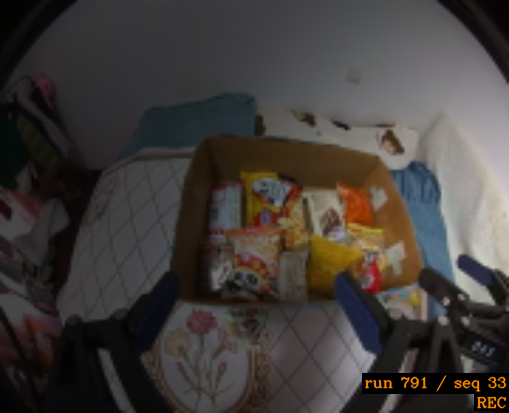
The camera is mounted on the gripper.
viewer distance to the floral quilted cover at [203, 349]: 22.1cm.
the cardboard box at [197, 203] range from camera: 26.4cm.
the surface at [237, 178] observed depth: 35.4cm.
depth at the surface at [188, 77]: 76.8cm.
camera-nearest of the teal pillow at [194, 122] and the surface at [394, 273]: The surface at [394, 273].
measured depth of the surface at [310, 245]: 27.3cm.
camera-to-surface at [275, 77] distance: 77.1cm.
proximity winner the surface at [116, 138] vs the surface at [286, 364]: The surface at [286, 364].
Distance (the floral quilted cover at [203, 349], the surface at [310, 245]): 21.2cm.
